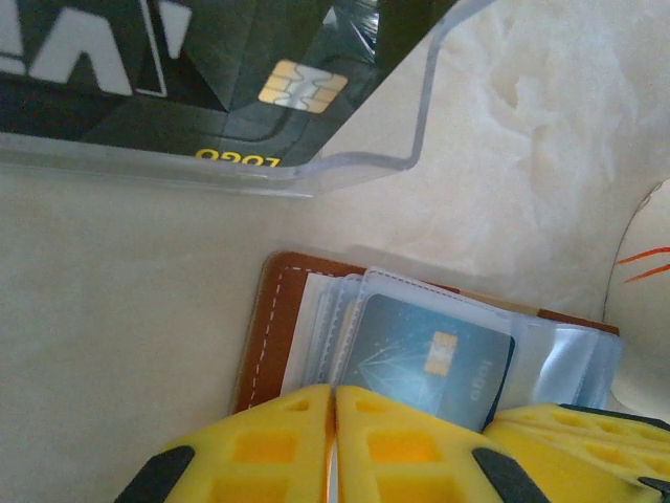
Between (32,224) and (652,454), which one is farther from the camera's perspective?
(652,454)

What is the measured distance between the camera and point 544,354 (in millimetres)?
132

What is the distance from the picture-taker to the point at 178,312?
0.265ft

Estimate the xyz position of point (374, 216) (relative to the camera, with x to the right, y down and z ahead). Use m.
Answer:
(0.011, -0.010, 0.103)

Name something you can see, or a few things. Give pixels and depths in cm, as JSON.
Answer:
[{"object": "black card", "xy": [127, 94], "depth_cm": 5.3}, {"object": "blue card", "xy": [419, 357], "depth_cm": 10.4}, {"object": "card holder", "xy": [274, 326], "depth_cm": 8.8}]

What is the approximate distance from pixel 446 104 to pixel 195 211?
72mm

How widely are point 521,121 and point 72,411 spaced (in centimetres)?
13.8

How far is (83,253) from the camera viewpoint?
71 millimetres

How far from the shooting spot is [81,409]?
0.074 meters

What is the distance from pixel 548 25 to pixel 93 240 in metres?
0.141

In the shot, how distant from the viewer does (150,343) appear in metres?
0.079

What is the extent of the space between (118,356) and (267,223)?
3.8 cm

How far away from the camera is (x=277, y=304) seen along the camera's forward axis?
0.087 metres

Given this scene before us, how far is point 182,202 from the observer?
0.256 feet

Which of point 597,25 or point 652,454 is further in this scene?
point 597,25

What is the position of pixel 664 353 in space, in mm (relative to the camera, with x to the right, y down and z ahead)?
(131, 38, 158)

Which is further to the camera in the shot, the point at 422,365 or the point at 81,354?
the point at 422,365

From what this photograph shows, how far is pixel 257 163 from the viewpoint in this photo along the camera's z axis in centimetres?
7.7
